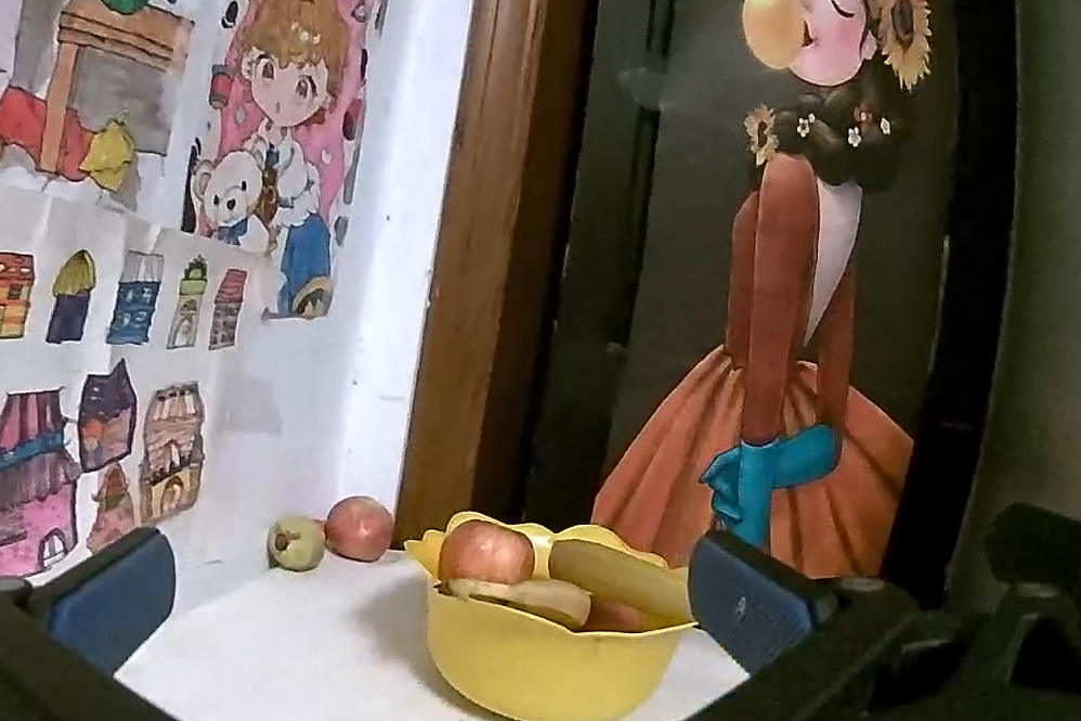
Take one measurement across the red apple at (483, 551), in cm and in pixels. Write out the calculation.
True size: about 6.7 cm
Edges: (441, 551), (533, 551)
Size in pixels = 533 - 441 = 92 px
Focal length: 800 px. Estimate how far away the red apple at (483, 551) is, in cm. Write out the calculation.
Depth = focal length * true size / size in pixels = 800 * 6.7 / 92 = 58.3 cm
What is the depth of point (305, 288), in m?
0.713
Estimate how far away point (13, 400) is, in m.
0.403
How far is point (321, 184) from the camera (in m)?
0.708
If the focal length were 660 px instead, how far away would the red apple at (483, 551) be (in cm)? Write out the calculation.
Depth = focal length * true size / size in pixels = 660 * 6.7 / 92 = 48.1 cm
